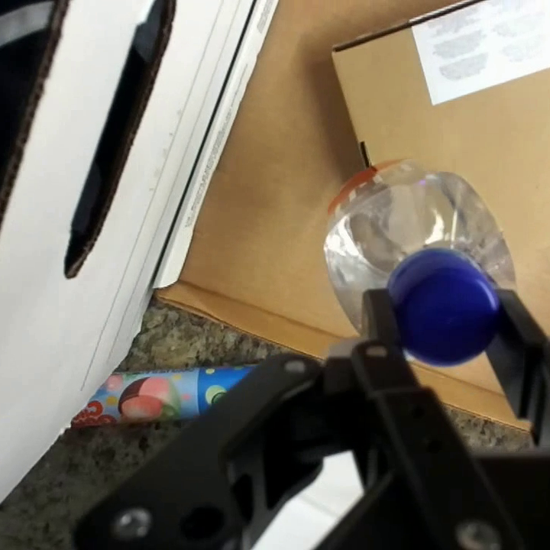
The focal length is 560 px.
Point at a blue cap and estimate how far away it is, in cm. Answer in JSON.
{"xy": [440, 289], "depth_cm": 14.6}
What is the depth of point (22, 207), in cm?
13.6
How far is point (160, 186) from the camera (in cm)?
27.7
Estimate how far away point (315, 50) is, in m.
0.375
